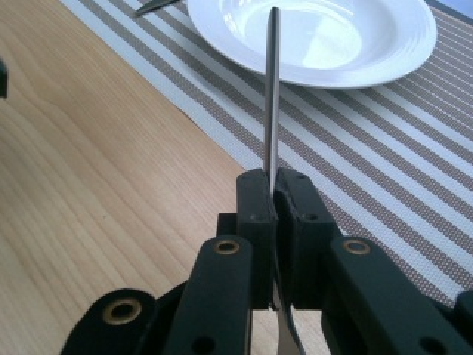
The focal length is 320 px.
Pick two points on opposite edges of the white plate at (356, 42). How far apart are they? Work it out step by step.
Real size ≈ 17.5 cm
Opposite edges: (212, 44), (433, 44)
Size in the image = 433 − 212 = 221 px
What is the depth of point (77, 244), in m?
0.187
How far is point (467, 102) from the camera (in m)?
0.270
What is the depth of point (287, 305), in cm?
8.7
